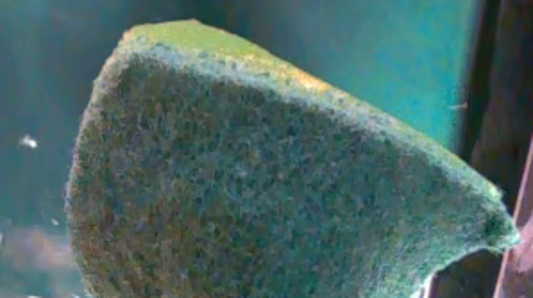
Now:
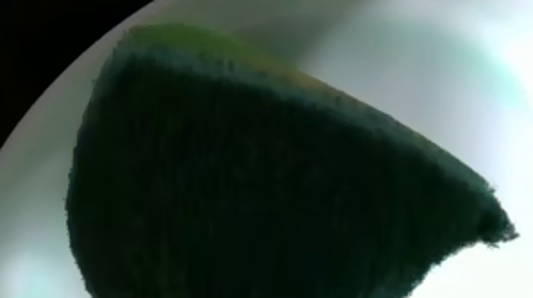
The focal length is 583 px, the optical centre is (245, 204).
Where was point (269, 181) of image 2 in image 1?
moved
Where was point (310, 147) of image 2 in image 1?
moved
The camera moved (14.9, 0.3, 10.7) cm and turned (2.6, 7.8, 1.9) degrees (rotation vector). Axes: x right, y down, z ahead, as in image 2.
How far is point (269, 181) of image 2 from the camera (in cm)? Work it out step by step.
In image 1: it moved, so can't triangulate
Depth ≈ 8.3 cm
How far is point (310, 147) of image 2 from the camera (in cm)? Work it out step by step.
In image 1: it moved, so can't triangulate
Depth ≈ 8.3 cm
